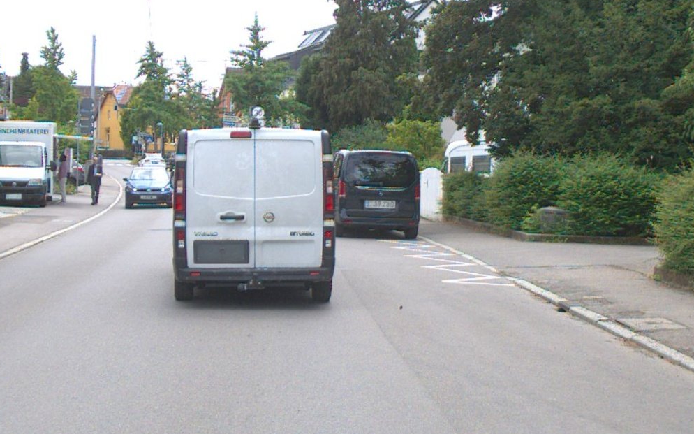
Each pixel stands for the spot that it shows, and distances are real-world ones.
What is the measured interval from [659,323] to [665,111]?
14.5 metres

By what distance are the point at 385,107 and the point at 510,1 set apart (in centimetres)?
3150

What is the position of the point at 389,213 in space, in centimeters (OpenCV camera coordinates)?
(92, -8, 2438)

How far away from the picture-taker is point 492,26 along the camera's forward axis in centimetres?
3115

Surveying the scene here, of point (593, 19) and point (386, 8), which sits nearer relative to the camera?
point (593, 19)

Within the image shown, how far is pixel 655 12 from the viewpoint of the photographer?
25362 millimetres

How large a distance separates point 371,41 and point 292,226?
157 ft

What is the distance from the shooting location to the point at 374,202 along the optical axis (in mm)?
24347

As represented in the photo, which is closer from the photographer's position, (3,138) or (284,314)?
(284,314)

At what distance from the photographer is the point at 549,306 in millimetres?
13941

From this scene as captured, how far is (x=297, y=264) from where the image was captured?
12.2 m

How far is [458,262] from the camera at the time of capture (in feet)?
62.0

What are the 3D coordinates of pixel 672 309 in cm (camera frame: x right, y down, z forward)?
(363, 99, 1271)

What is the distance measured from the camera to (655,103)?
24.0 meters

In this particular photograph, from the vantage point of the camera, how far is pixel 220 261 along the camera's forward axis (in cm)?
1208

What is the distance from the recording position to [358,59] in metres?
59.4

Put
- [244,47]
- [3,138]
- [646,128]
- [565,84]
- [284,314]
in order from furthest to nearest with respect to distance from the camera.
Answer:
1. [244,47]
2. [3,138]
3. [646,128]
4. [565,84]
5. [284,314]

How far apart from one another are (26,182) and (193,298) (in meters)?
25.1

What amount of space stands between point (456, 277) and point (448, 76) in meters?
15.4

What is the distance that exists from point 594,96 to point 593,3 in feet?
7.25

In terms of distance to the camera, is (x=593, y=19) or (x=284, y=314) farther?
(x=593, y=19)

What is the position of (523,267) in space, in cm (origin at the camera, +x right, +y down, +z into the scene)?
(285, 77, 1834)

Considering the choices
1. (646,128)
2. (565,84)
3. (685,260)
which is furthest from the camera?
(646,128)
